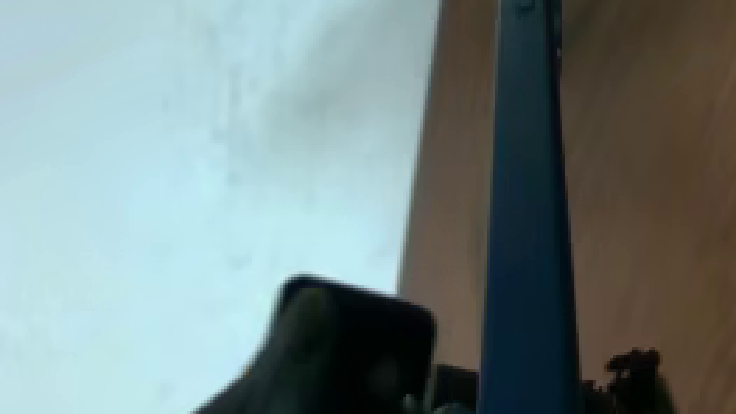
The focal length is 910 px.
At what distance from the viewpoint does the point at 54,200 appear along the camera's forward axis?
1.756 ft

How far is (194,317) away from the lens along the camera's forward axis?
0.640 metres

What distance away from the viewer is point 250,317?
67.1 centimetres

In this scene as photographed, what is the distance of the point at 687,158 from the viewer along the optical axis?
0.453 metres

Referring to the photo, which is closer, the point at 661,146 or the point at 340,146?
the point at 661,146

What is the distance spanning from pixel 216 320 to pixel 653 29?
36.1cm

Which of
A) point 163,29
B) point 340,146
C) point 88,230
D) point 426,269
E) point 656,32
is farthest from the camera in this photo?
point 426,269

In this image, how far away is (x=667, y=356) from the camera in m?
0.505

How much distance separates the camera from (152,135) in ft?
1.771

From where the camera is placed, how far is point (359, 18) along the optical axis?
569 millimetres

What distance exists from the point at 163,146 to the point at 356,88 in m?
0.129

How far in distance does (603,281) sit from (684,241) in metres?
0.074

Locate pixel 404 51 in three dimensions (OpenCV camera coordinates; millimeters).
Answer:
(26, -104, 606)

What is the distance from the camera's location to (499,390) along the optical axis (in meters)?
0.083

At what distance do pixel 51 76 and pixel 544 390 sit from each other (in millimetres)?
453

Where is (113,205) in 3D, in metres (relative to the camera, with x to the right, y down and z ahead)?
(-0.144, -0.002, 0.555)

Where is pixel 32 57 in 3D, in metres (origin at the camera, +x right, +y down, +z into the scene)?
(-0.165, -0.076, 0.481)

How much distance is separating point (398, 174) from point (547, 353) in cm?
58.7

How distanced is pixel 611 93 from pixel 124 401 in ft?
1.277

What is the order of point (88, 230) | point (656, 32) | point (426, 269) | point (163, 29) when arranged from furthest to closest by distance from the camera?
point (426, 269), point (88, 230), point (163, 29), point (656, 32)

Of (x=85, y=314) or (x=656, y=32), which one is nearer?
(x=656, y=32)

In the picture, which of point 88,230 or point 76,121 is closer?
point 76,121

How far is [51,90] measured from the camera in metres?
0.497
